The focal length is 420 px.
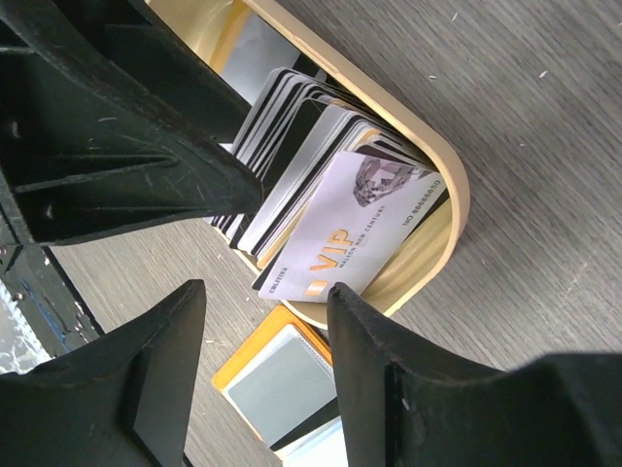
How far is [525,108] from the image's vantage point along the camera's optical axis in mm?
181

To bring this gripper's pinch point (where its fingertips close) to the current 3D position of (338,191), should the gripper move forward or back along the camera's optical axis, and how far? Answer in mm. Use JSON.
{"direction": "forward", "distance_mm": 22}

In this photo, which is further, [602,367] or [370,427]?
[370,427]

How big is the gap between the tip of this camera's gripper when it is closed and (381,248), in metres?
0.068

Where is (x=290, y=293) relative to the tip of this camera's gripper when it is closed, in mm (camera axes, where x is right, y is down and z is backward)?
(7, 9, -53)

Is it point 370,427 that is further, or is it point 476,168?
point 476,168

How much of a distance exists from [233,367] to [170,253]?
0.310 ft

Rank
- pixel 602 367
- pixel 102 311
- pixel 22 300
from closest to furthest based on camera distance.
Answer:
pixel 602 367 < pixel 102 311 < pixel 22 300

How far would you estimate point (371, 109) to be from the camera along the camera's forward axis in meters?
0.176

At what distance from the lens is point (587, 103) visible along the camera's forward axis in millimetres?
172

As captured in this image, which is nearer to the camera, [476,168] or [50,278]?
[476,168]

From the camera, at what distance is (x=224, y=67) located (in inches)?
8.95

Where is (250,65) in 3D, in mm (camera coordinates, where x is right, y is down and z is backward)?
(-32, -88, -219)

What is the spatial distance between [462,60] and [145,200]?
14.4 centimetres

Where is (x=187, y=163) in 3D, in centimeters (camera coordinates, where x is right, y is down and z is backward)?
(-4.0, -2.3, -13.4)

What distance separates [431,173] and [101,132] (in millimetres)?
122

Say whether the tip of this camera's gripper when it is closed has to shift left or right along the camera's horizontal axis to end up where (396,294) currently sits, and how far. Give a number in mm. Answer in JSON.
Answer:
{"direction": "right", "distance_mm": 54}

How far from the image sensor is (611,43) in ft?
0.538

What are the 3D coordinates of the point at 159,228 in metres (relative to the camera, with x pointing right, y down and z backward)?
(-0.112, -0.004, -0.302)

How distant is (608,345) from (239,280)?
0.196 m

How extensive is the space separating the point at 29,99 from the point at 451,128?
0.542 ft

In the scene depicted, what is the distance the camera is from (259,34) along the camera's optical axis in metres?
0.211

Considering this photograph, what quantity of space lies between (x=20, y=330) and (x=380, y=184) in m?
0.470

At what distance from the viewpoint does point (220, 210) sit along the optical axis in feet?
0.491

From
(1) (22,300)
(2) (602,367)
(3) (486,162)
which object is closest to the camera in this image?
(2) (602,367)

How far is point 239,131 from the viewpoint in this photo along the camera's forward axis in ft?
0.608

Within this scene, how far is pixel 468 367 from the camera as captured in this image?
7.5 cm
